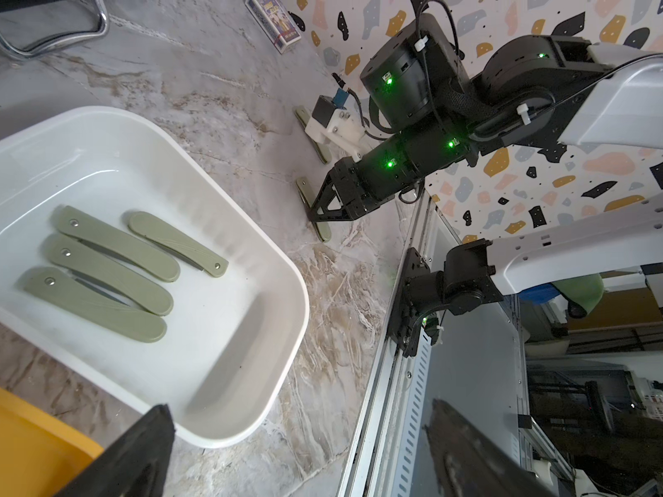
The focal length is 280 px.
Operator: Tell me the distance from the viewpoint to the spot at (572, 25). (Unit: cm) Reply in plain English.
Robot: Estimated at 49.6 centimeters.
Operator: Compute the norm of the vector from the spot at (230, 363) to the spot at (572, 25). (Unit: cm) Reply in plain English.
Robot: Straight line: 68.1 centimeters.
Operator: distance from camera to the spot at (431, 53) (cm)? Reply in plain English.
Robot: It's roughly 24.2 centimeters from the lens.
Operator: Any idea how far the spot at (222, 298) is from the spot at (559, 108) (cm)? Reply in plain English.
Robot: Approximately 33.1 centimeters.
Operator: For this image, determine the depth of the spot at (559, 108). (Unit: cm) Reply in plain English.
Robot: Approximately 24.8 centimeters.
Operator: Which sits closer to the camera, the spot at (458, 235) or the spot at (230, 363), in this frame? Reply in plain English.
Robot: The spot at (230, 363), it seems.
